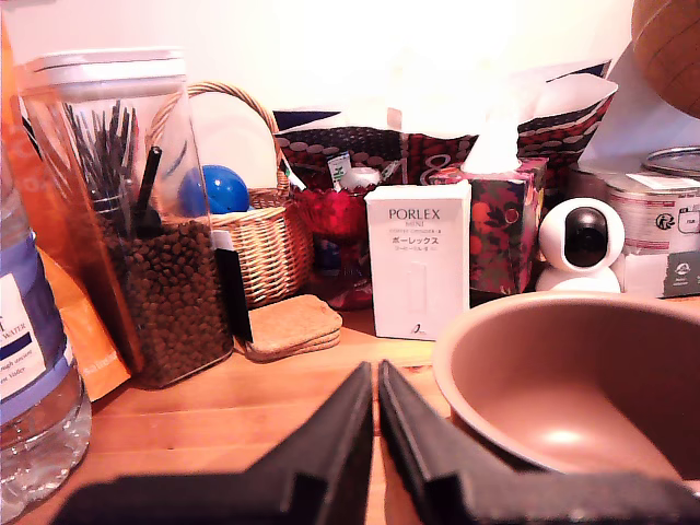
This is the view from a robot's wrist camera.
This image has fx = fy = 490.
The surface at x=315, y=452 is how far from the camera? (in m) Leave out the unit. 0.085
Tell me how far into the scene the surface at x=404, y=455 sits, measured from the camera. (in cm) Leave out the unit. 9.0
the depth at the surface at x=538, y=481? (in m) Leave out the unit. 0.056
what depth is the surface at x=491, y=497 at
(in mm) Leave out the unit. 54
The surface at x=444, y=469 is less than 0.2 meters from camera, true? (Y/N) Y
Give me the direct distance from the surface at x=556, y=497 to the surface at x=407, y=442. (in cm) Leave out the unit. 3.8
